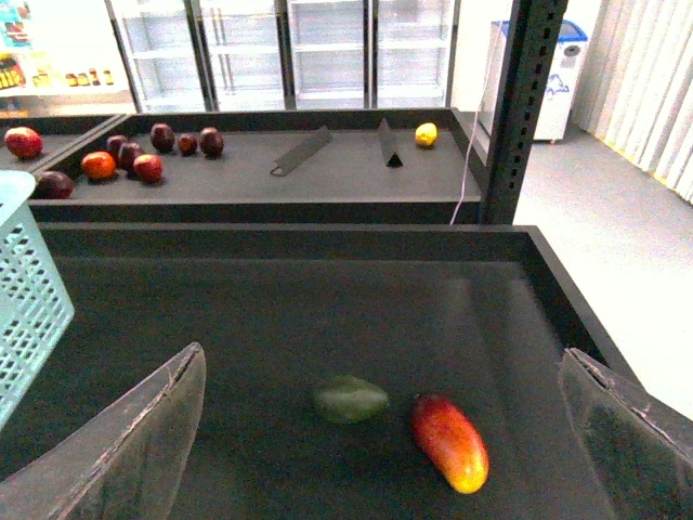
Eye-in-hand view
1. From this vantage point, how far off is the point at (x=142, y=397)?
3.1 inches
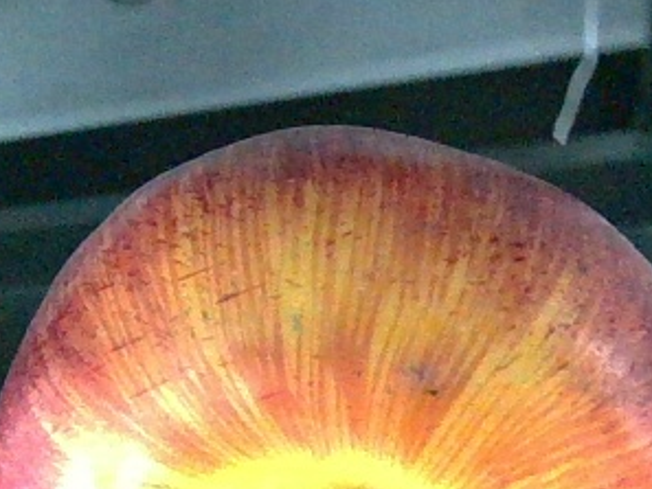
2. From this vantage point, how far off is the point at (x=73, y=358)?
2.8 inches
